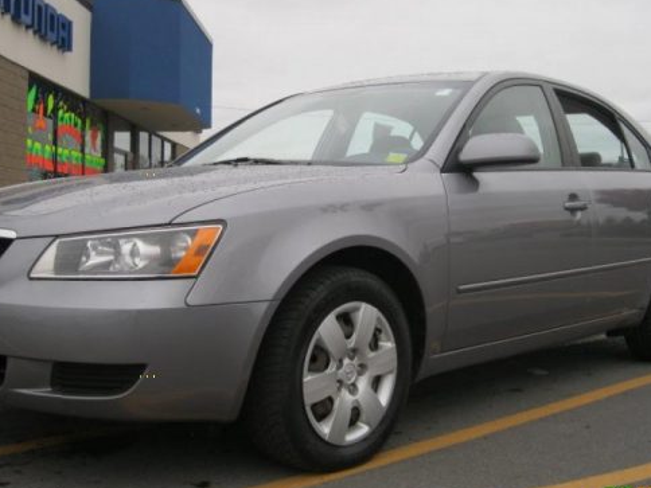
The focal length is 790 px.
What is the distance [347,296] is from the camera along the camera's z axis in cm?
279

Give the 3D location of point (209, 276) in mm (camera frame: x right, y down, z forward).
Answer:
(-363, 100, 2440)

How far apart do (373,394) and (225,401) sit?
25.2 inches

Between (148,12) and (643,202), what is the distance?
14762 millimetres

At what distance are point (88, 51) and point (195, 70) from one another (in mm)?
3963

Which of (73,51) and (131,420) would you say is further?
(73,51)

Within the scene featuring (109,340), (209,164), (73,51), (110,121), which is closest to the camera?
(109,340)

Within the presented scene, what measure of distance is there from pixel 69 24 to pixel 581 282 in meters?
13.9

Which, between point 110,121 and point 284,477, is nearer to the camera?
point 284,477

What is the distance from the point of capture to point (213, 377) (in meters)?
2.45

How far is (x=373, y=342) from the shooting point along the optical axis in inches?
115

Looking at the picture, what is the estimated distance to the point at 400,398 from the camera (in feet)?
9.86

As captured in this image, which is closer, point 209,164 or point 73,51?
point 209,164

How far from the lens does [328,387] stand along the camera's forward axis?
2736 millimetres

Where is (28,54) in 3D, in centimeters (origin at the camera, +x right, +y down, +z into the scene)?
(-531, -340, 1385)

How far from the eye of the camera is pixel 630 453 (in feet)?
10.3

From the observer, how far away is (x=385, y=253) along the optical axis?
2.98 meters

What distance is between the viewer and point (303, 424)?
8.66 feet

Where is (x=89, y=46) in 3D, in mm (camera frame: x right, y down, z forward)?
(-5134, -4300, 16855)

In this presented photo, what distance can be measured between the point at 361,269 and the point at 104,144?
55.8 ft

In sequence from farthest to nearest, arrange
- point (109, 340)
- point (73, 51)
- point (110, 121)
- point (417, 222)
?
point (110, 121)
point (73, 51)
point (417, 222)
point (109, 340)

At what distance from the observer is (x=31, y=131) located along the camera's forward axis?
1444 centimetres

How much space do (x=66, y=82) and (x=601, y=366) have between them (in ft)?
44.5
